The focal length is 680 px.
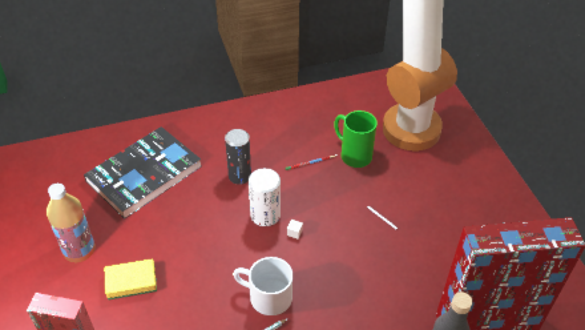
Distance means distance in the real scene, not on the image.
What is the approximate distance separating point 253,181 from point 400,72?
413 mm

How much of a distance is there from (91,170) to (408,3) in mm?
795

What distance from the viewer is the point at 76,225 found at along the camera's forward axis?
4.403 ft

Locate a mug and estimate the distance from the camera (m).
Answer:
[356,143], 1.544 m

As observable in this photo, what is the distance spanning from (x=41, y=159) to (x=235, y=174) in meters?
0.477

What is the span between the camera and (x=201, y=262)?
4.665ft

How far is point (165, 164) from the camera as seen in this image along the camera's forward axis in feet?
5.154

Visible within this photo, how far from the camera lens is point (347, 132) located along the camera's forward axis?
153.8cm

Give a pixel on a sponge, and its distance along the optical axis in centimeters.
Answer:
(130,280), 136.0 centimeters

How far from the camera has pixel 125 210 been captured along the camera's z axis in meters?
1.486

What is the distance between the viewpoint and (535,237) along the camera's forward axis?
1.123m

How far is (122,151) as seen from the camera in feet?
5.243

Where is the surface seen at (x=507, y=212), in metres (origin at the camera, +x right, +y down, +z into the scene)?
(0.472, 0.104, 1.520)

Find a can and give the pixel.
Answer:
[265, 197]

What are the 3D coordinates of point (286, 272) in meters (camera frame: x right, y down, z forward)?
(-0.012, 0.210, 1.348)

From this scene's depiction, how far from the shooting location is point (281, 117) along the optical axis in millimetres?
1716
